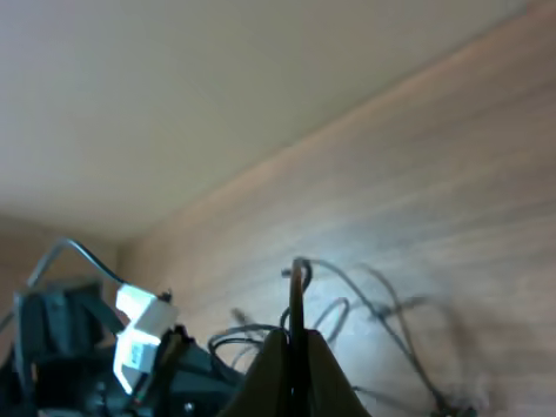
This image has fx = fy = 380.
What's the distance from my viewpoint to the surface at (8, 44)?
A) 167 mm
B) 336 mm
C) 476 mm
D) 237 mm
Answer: C)
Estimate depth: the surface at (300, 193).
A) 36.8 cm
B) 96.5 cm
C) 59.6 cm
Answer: C)
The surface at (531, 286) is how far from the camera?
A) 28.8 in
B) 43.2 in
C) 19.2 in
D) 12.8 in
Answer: D)
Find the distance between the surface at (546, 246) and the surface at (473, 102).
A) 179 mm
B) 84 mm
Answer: A)
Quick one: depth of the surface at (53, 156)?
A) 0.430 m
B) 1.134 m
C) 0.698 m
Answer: C)
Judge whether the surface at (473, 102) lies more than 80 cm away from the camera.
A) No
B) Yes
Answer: A)
